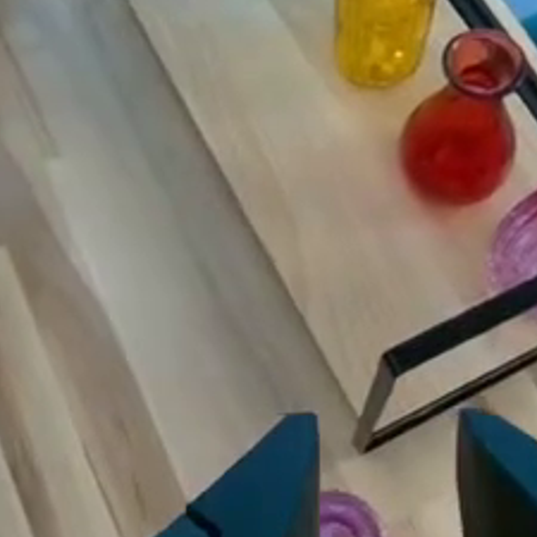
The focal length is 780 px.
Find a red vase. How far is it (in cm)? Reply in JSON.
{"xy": [457, 134], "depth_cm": 43.1}
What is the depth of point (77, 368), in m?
0.481
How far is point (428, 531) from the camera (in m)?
0.451
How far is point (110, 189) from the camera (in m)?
0.526
